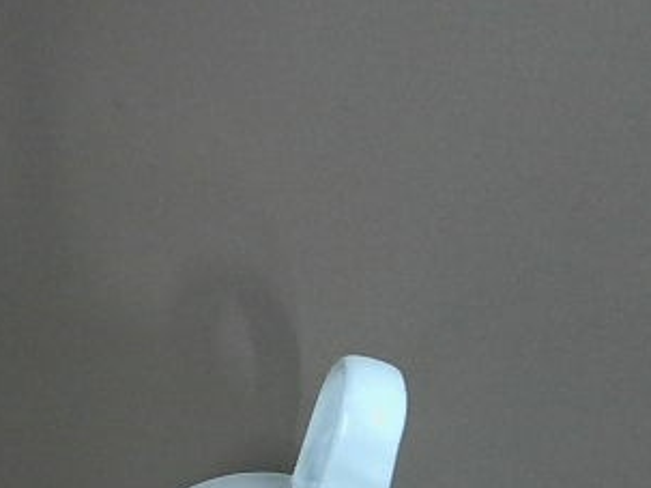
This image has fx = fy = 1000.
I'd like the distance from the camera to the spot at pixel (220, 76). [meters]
0.288 m from the camera.
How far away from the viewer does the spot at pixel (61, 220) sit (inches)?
The depth is 11.0 in.
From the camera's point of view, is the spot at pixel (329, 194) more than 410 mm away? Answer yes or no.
No
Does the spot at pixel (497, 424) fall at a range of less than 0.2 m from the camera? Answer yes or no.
No
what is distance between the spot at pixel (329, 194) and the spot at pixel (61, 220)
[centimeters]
About 7.7 cm.
